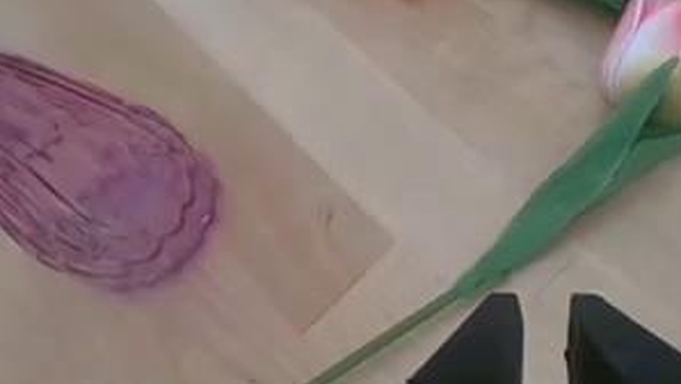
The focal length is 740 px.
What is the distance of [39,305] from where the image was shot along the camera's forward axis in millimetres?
313

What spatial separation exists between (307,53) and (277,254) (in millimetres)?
90

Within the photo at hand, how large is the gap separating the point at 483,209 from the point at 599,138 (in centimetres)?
5.2

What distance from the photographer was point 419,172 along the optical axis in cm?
28.1

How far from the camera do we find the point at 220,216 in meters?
0.302

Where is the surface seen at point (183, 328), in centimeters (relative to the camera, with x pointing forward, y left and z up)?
(28.7, 5.6, -5.0)

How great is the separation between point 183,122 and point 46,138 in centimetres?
8.8

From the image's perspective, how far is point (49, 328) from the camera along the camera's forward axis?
1.007 ft

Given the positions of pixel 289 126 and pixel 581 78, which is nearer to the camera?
pixel 581 78

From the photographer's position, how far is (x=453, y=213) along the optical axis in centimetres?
26.9

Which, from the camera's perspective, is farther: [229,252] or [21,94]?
[229,252]

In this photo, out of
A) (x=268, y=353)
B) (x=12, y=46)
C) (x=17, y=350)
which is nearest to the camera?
(x=268, y=353)

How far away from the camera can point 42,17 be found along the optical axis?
382mm

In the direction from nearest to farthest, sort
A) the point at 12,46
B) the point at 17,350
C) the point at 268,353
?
1. the point at 268,353
2. the point at 17,350
3. the point at 12,46

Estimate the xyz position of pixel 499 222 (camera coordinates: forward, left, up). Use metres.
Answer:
(0.261, -0.058, -0.011)

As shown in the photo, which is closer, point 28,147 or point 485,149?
point 28,147

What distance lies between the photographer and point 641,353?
0.078 meters

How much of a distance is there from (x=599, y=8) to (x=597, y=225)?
9.3 centimetres

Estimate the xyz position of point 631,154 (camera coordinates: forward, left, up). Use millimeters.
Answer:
(238, -99, 13)

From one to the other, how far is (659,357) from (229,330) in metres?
0.219

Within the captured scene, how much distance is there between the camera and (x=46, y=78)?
0.248 m

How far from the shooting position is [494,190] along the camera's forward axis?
26.7 cm
